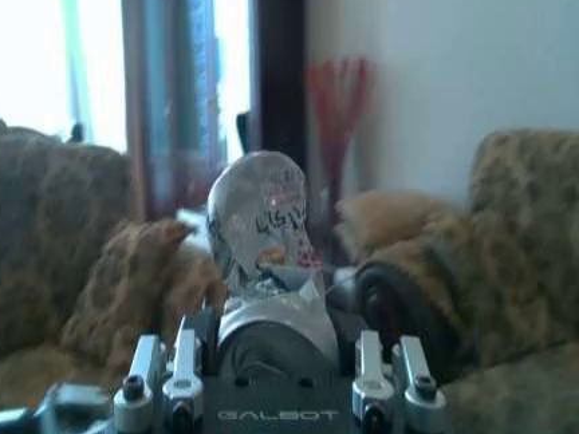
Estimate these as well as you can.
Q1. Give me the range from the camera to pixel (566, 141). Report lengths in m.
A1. 1.649 m

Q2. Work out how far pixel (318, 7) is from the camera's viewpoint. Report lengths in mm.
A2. 2700 mm

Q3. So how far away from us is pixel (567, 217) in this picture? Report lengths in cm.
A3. 161.6 cm

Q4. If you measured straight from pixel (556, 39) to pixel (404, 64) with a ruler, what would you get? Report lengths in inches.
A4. 27.0 in

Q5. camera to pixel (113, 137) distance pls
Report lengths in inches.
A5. 142.6 in

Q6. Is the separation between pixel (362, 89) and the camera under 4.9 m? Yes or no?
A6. yes

